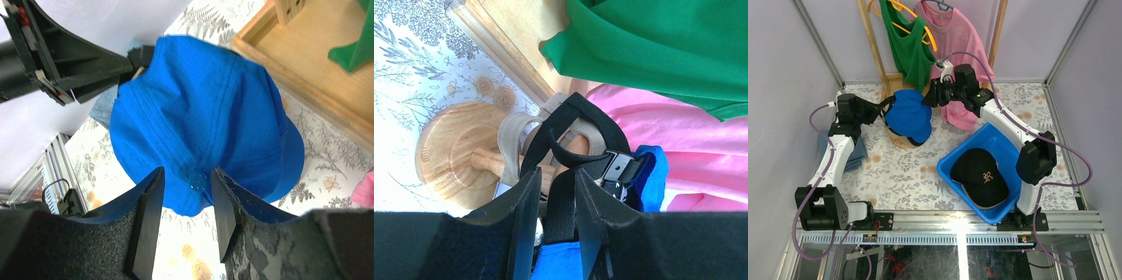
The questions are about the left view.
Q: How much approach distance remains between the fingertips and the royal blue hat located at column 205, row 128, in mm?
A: The royal blue hat located at column 205, row 128 is 36 mm ahead.
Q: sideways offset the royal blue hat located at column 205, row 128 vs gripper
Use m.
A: About 0.013 m to the right.
